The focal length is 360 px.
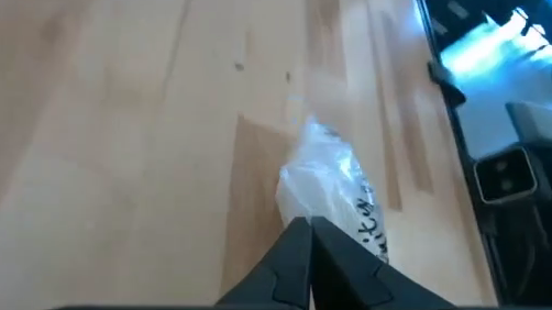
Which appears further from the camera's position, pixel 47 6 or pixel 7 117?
pixel 47 6

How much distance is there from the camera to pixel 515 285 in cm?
28.1

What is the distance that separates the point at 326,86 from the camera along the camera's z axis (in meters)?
0.265

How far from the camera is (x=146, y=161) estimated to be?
162mm

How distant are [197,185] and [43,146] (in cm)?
6.4

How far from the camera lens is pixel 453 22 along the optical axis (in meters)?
0.641

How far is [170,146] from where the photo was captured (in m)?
0.172

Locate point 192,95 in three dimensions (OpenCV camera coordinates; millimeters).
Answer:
(-45, -32, 193)

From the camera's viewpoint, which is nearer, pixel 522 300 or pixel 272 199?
pixel 272 199

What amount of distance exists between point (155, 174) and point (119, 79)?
1.99 inches

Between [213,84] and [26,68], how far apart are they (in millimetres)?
88

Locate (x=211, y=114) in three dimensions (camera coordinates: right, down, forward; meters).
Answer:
(-0.035, -0.022, 0.194)

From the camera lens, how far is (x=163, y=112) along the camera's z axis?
17.8cm

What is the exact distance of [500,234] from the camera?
29.9 cm

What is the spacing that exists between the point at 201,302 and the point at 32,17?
147 mm

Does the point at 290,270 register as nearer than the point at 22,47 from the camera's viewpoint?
Yes

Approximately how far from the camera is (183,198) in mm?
163
